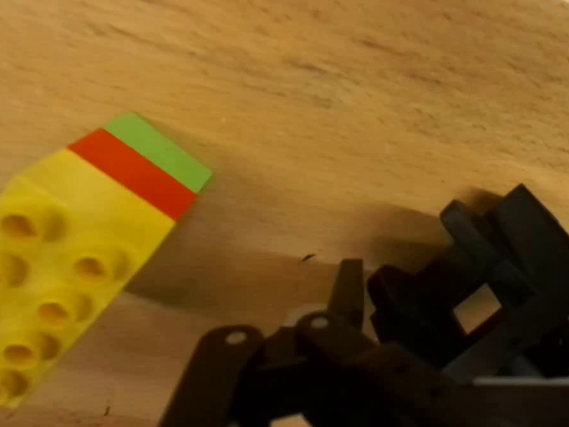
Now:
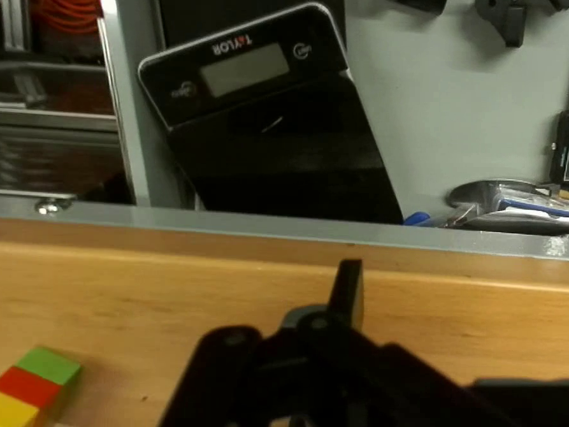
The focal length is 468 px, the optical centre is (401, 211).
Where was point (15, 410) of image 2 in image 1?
[140, 214]
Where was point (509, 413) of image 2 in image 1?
on the gripper
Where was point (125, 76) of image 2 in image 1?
out of view
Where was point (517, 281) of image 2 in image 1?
out of view
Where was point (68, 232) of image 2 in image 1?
out of view
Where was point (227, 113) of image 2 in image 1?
out of view
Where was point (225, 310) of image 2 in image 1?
[537, 108]
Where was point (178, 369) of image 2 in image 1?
[397, 212]
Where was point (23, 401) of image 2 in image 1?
[147, 201]
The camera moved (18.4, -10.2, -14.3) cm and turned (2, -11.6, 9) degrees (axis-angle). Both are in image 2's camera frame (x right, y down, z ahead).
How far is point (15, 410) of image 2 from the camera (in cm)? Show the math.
Same point in image 1: (140, 214)
Lens distortion: small
Corrected for the turn = (140, 214) rotated by (-2, 11.6, -9) degrees = (257, 260)
Shift in x = 257 − 15 = 242 px
Pixels from centre = 257 − 401 = -144 px
Depth = (focal length × move right − pixels from centre × move ahead) / shift = (468 × 18.4 − (-144) × (-14.3)) / 242 = (8611.2 − 2059.2) / 242 = 6552 / 242 = 27.1 cm
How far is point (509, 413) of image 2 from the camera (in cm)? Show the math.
Same point in image 1: it moves with the camera, so can't triangulate
Depth ≈ 8.7 cm
